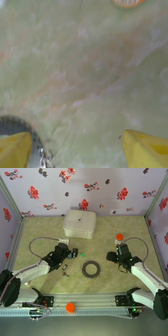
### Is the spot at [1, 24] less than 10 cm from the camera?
No

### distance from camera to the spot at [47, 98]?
About 19.9 cm

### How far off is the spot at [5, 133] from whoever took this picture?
About 20.5 cm

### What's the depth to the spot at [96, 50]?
About 18.9 cm

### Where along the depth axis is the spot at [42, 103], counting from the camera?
About 20.0 cm

